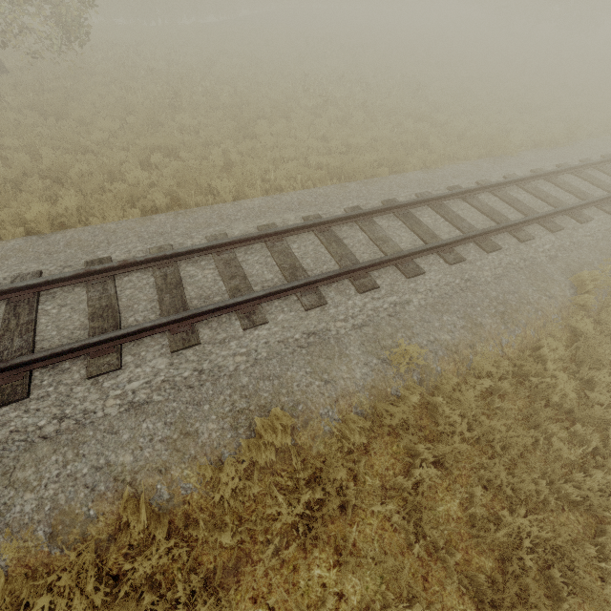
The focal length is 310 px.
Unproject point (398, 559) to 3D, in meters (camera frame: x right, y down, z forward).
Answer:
(1.12, 3.06, 3.67)

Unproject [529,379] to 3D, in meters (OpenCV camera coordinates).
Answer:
(3.88, 1.28, 5.30)

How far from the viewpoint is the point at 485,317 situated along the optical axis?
5.60 m

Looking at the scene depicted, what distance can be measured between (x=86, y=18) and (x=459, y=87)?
1604 cm

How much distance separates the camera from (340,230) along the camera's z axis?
6.74 metres

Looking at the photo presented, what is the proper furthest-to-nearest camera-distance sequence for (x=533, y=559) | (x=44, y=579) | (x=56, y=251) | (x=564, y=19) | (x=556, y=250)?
1. (x=564, y=19)
2. (x=556, y=250)
3. (x=56, y=251)
4. (x=533, y=559)
5. (x=44, y=579)

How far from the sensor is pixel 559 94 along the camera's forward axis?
55.9 ft

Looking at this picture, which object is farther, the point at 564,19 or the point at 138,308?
the point at 564,19

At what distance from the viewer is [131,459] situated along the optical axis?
3.68 metres

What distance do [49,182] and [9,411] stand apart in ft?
22.8

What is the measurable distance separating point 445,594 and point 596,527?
7.63ft

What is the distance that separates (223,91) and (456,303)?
1249 cm

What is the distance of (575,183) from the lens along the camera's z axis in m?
9.10

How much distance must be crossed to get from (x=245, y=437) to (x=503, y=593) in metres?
3.37

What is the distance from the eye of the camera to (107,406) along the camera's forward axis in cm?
399

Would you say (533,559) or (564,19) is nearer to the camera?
(533,559)

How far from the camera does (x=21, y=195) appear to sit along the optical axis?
25.0 ft

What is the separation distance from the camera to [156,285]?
5.23 metres

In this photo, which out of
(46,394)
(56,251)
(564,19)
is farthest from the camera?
(564,19)

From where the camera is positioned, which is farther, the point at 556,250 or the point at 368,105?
the point at 368,105

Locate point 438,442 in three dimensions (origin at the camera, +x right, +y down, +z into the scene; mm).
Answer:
(2006, 2064, 4602)

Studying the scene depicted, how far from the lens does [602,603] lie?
329 cm
